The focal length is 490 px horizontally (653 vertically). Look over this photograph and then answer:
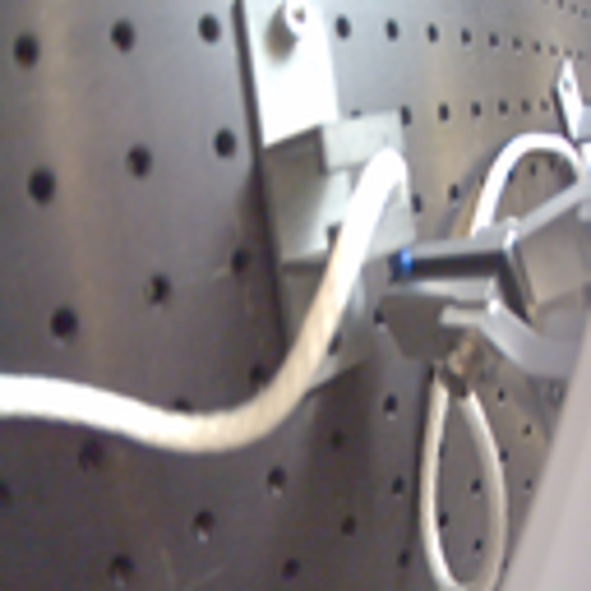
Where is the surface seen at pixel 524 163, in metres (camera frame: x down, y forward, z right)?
(-0.052, 0.226, 0.114)

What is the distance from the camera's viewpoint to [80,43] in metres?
0.103

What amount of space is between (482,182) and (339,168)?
113 mm

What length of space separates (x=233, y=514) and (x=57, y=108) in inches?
3.66

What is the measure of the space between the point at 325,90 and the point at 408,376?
0.082 metres

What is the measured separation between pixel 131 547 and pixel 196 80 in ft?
0.305

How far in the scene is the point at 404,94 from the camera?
0.169 metres

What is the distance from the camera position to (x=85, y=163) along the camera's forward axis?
0.345 ft

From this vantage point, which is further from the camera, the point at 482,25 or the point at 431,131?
the point at 482,25

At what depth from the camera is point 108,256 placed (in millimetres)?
109

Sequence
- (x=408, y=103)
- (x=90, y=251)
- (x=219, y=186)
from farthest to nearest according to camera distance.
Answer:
(x=408, y=103), (x=219, y=186), (x=90, y=251)

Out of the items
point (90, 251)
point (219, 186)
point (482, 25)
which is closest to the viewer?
point (90, 251)

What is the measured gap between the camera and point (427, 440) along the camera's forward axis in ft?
0.579

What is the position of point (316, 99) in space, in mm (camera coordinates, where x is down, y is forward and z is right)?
(-45, 141, 5)

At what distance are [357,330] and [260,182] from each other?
0.155 feet

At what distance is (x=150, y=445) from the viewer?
11.6 centimetres

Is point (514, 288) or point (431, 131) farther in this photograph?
point (431, 131)

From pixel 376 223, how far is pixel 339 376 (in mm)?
46

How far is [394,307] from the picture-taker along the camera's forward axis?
5.24 inches

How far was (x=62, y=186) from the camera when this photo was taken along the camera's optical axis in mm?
102

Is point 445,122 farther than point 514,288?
Yes

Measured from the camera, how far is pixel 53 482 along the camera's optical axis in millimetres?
101

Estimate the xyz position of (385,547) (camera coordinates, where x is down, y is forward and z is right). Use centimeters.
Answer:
(6.9, 17.0, 3.2)
